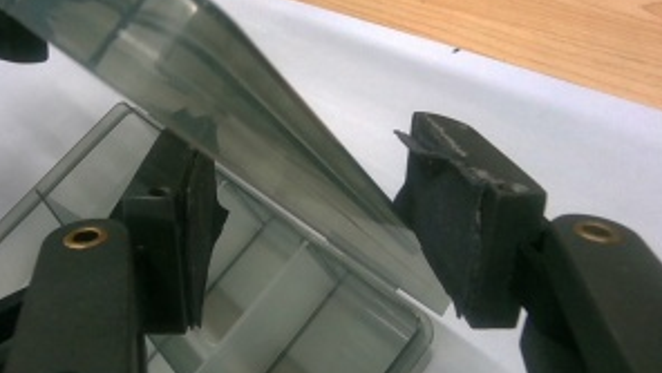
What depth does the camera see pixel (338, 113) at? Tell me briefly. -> Pixel (338, 113) lies at roughly 25.6 cm from the camera.
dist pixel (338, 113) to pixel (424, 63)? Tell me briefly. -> distance from pixel (338, 113) to pixel (424, 63) is roughly 5.1 cm
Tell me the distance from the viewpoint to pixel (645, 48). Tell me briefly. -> From the viewpoint of this photo, pixel (645, 48) is 24.9 cm away.
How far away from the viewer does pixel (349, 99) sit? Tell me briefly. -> In camera coordinates, pixel (349, 99) has a depth of 25.9 cm.
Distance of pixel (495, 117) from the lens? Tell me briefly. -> Measured from the camera, pixel (495, 117) is 22.8 cm away.
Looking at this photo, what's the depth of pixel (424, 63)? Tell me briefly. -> Pixel (424, 63) sits 25.6 cm from the camera.
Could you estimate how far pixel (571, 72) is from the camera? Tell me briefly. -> From where the picture was taken, pixel (571, 72) is about 25.4 cm away.
